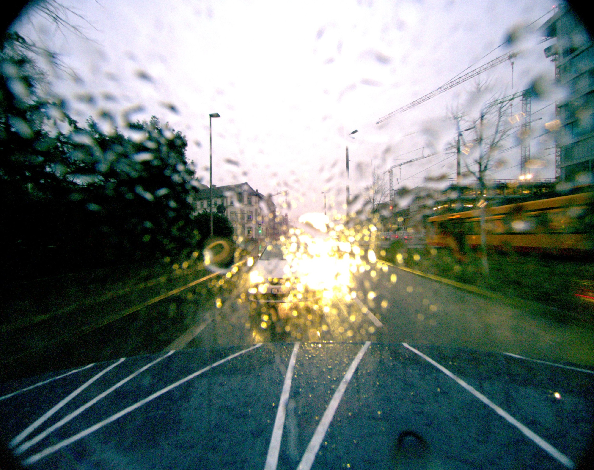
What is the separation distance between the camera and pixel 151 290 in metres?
6.57

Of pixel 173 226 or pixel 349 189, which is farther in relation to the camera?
pixel 349 189

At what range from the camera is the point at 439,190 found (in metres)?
66.7

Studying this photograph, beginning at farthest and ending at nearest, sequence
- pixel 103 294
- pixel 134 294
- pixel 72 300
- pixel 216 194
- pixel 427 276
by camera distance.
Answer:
pixel 216 194, pixel 427 276, pixel 134 294, pixel 103 294, pixel 72 300

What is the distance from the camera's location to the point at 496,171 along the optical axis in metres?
6.48

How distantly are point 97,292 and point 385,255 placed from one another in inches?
609

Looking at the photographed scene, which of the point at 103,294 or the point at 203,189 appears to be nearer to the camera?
the point at 103,294

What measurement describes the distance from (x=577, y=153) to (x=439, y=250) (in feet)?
108

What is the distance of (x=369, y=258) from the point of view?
1344 centimetres

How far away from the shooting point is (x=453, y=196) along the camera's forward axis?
61.9m

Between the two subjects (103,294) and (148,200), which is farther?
(148,200)

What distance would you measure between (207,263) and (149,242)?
8.72ft

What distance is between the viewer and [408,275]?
27.0ft

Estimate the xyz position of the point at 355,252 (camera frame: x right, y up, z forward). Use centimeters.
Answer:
(472, -126, 1706)

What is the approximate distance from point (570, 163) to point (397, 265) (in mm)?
42146

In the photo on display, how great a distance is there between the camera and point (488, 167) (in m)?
7.00

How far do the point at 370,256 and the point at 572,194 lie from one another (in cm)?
940

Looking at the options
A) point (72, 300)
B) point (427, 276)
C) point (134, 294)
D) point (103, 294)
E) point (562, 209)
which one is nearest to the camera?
point (72, 300)

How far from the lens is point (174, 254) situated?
34.4 feet

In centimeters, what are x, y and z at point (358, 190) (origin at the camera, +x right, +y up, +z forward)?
(486, 374, 1685)

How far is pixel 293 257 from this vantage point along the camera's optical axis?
6.82 metres

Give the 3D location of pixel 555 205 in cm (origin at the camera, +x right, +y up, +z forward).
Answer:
(1221, 150, 990)

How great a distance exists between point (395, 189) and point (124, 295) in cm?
5450
